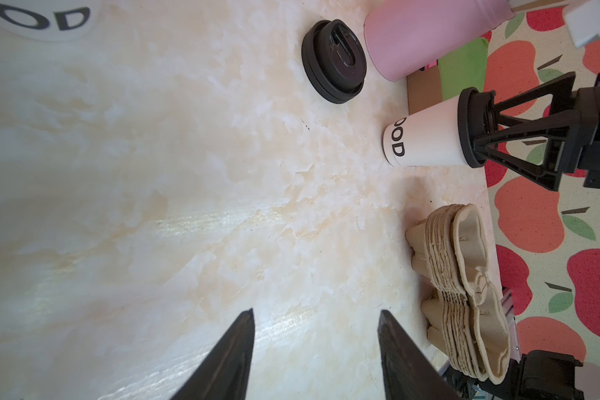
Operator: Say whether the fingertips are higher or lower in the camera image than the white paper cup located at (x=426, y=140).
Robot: Lower
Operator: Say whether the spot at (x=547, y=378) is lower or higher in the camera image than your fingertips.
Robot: Lower
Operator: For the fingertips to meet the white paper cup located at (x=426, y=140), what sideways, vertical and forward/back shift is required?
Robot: Right by 0.134 meters, up by 0.010 meters, forward by 0.214 meters
